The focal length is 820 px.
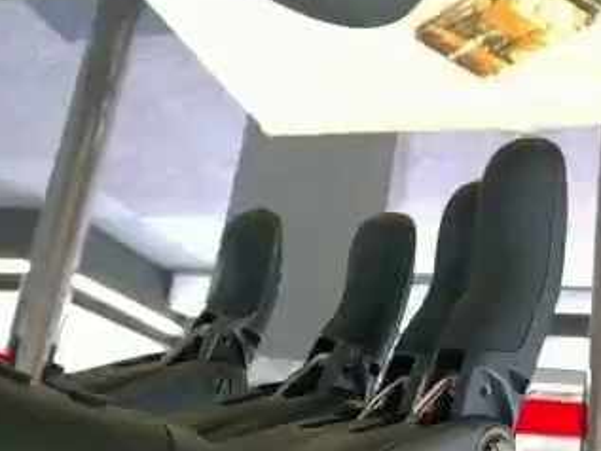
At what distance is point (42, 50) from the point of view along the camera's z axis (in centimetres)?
229.5

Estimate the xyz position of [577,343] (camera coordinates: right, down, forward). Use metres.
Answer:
(1.245, 0.535, 3.533)

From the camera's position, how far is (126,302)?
12.213ft

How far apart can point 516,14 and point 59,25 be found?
1913mm

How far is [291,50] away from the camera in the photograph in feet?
1.638

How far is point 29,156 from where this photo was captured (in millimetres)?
2977

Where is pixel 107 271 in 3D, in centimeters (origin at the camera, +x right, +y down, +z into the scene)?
(-80.8, 20.4, 367.1)

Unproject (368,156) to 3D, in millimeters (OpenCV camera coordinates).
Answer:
(94, -91, 1088)

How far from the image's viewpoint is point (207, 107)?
2362mm

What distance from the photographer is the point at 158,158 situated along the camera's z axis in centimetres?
276.2

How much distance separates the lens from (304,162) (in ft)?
3.600

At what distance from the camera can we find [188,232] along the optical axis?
3.388m

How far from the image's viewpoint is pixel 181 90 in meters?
2.294
